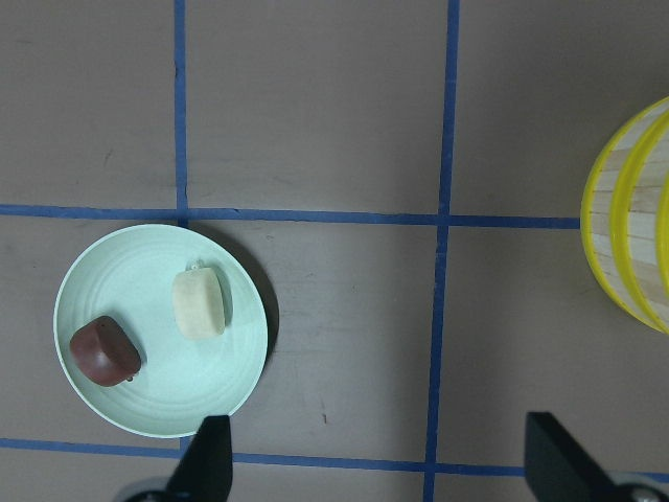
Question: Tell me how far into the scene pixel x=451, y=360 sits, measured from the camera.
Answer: approx. 0.454m

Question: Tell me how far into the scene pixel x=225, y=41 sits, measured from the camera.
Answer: approx. 0.434m

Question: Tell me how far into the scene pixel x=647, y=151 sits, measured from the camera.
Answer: approx. 0.347m

